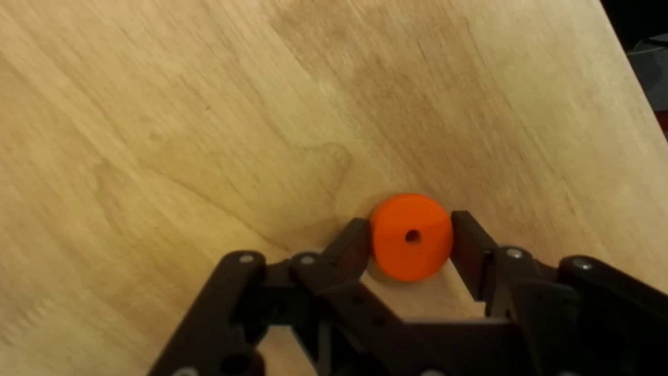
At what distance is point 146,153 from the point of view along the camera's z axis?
13.7 cm

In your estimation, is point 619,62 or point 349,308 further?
point 619,62

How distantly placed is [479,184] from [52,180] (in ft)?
0.56

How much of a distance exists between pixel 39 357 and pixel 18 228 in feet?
0.15

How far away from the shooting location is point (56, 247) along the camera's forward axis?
0.13 metres

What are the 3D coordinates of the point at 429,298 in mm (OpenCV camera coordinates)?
(44, 50, 179)

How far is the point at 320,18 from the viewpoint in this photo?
0.498ft

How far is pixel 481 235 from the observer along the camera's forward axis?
0.14 meters

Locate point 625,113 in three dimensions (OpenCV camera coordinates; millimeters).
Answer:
(156, -42, 207)

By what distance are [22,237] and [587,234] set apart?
252 millimetres

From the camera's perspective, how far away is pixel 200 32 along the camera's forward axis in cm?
13.9

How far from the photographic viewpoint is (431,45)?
0.551 feet

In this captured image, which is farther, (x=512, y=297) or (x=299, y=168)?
(x=299, y=168)

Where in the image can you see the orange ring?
(412, 260)

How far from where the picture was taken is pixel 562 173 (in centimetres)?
19.7

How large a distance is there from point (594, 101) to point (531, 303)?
0.511ft

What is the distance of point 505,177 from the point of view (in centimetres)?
18.6

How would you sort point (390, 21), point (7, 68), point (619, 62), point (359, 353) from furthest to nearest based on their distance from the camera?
point (619, 62)
point (390, 21)
point (7, 68)
point (359, 353)
